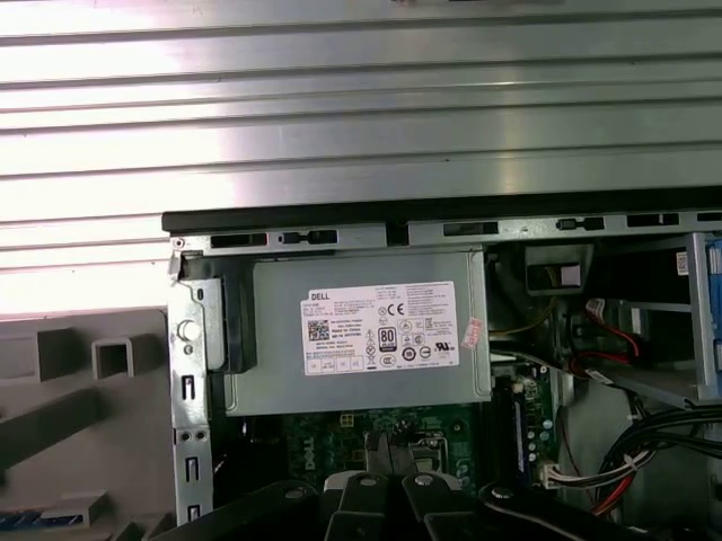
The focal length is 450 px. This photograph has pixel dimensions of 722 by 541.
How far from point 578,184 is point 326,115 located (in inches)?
8.96

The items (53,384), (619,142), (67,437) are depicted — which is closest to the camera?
(67,437)

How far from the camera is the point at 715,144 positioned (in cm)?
39.4

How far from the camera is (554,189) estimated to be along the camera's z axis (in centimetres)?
38.8

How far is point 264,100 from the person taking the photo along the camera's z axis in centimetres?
38.3

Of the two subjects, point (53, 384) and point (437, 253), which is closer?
point (437, 253)

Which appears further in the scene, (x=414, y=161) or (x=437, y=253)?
(x=414, y=161)

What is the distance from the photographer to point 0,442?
0.264m

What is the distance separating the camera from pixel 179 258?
21.1 cm

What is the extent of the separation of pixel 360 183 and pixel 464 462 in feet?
0.814

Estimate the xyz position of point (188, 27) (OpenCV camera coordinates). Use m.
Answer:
(-0.150, -0.215, 0.384)

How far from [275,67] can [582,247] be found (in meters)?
0.295

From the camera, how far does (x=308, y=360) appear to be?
0.222 meters

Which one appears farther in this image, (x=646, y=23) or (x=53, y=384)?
(x=646, y=23)

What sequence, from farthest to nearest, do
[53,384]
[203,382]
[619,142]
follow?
1. [619,142]
2. [53,384]
3. [203,382]

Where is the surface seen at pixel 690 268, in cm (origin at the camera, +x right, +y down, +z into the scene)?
(16.9, -0.3, 22.7)

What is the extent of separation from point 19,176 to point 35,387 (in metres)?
0.179

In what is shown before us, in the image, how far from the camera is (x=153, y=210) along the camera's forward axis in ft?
1.244

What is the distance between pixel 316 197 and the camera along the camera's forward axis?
0.382 meters

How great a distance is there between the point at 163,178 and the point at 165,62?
102mm

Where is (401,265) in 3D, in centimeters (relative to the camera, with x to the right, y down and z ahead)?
(2.0, -0.5, 22.4)

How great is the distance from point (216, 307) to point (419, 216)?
10.5 centimetres

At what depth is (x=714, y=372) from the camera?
0.721 feet
